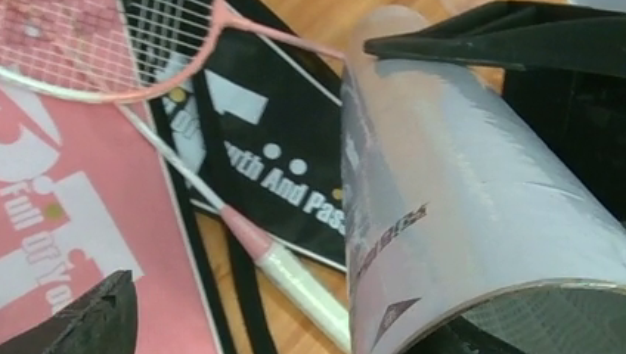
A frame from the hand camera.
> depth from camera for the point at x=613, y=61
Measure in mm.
About 253mm.
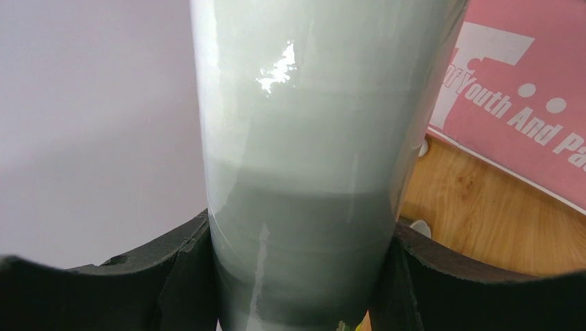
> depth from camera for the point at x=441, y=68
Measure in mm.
About 67mm.
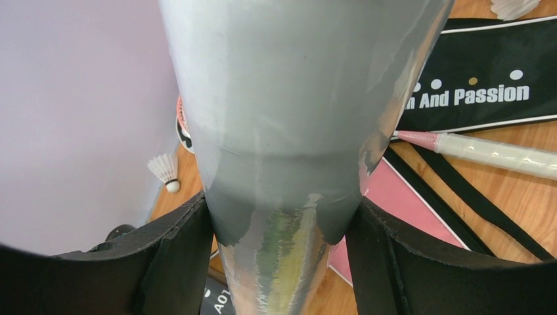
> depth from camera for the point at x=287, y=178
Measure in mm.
About 80mm.
